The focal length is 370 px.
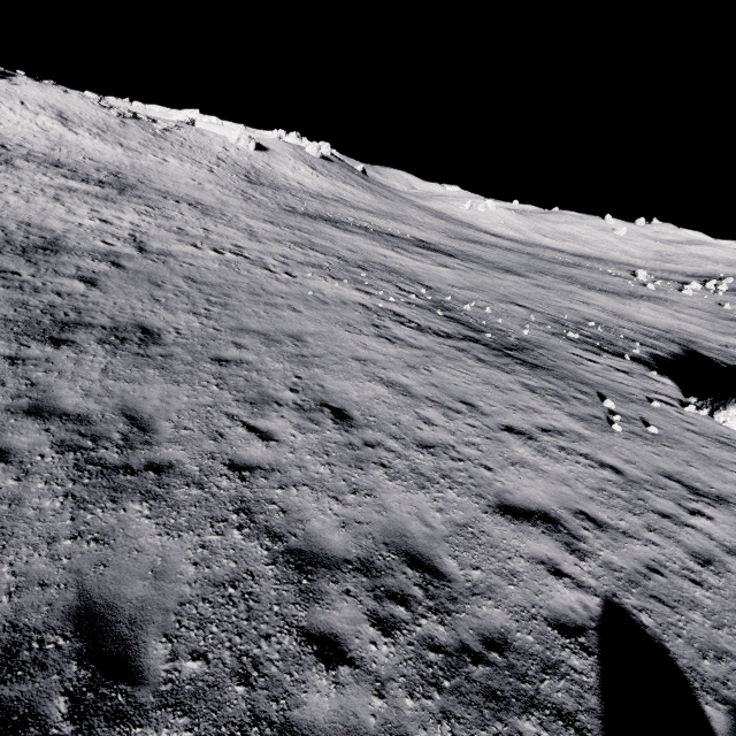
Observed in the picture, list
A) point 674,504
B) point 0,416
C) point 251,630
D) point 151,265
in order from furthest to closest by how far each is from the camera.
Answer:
point 151,265 > point 674,504 > point 0,416 > point 251,630

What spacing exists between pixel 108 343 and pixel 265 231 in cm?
1776

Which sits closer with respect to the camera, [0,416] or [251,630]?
[251,630]

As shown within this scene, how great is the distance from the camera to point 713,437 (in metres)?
12.6

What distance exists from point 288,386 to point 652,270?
314 feet

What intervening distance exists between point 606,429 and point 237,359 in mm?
11205

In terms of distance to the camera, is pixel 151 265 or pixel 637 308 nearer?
pixel 151 265

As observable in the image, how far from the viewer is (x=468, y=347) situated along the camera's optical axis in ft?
48.9

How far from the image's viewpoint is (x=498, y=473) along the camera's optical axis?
834 cm

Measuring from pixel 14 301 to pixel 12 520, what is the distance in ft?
26.9

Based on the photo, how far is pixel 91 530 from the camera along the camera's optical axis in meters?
5.03

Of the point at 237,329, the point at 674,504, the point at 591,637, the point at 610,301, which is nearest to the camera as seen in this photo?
the point at 591,637

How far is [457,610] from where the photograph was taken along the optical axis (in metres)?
5.31

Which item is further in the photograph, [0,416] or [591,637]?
[0,416]

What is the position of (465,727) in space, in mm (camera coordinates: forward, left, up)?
(4082, -1078, -3986)

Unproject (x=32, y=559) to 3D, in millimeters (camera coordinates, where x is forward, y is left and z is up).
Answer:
(4531, 4128, -2358)

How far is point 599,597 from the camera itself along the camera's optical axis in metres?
6.07

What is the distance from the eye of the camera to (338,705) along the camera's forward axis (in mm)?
3992

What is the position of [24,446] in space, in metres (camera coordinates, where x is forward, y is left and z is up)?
(5.98, 5.58, -1.28)

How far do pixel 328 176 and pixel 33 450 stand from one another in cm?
6830

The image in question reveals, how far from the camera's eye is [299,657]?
430 cm

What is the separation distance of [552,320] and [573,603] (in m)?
19.6

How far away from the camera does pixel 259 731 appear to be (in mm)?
3650
